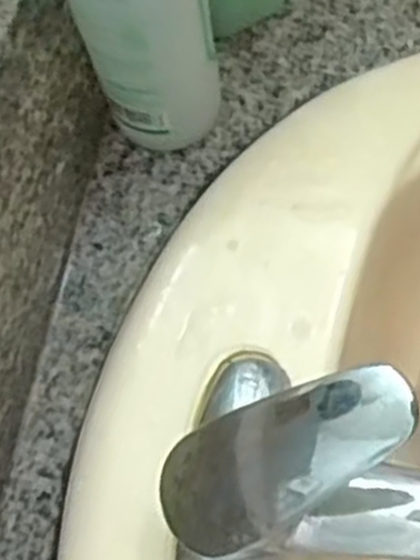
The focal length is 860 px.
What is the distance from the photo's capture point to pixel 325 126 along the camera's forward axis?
0.459 m

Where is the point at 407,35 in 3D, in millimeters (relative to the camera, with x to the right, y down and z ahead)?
(114, -142, 483)

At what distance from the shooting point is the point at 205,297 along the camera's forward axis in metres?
0.433

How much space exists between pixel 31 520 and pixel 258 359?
13.0cm

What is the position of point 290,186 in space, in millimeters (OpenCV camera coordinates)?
(42, -49, 448)

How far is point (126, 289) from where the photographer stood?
0.455 meters

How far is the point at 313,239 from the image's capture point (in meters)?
0.434

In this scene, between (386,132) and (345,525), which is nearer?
(345,525)

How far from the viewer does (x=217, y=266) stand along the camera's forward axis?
17.21 inches

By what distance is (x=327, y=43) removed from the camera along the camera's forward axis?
0.486 metres

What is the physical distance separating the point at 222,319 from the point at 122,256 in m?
0.071

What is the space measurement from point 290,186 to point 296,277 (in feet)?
0.173

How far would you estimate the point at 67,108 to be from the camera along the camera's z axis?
0.417 meters

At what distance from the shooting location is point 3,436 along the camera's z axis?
413 millimetres

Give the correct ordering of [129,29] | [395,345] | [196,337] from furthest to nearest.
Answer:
[395,345] → [196,337] → [129,29]

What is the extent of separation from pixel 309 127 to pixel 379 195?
5.4 centimetres

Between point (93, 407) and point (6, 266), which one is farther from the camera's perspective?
point (93, 407)

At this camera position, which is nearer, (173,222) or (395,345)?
(173,222)

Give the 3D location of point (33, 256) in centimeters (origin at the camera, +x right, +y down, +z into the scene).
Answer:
(-8.1, -1.2, 40.9)

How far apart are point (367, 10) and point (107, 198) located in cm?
18.8

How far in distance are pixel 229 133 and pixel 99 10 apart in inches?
5.52

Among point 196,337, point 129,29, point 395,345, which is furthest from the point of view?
point 395,345

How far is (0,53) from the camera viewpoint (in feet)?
1.086
